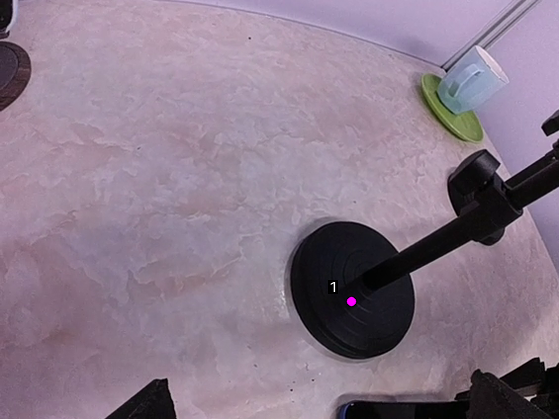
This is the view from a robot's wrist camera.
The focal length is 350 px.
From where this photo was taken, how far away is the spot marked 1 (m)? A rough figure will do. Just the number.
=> 0.25
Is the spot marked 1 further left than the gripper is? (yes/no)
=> No
